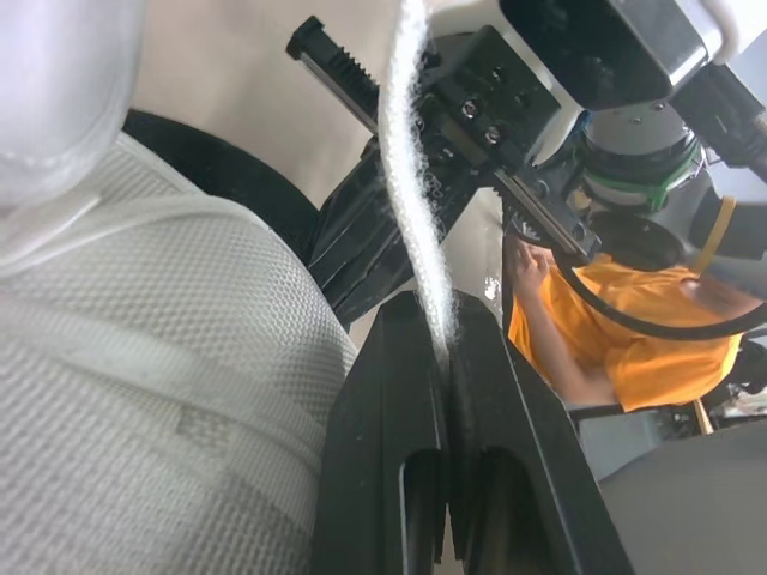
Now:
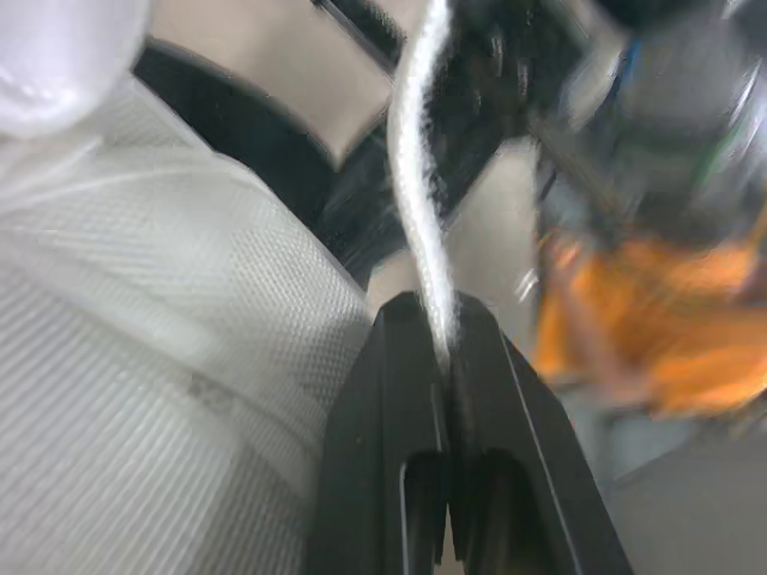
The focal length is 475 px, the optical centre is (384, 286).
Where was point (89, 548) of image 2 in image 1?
out of view
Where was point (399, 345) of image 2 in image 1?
on the gripper
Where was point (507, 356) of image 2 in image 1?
on the gripper
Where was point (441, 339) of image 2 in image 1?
on the gripper
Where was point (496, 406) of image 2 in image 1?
on the gripper
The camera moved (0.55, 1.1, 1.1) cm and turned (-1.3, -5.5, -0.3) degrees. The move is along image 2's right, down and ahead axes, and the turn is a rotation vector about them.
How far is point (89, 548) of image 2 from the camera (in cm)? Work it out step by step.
Same point in image 1: out of view, so can't triangulate
Depth ~ 5.3 cm
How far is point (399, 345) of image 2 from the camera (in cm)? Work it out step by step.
Same point in image 1: it moves with the camera, so can't triangulate
Depth ~ 7.1 cm
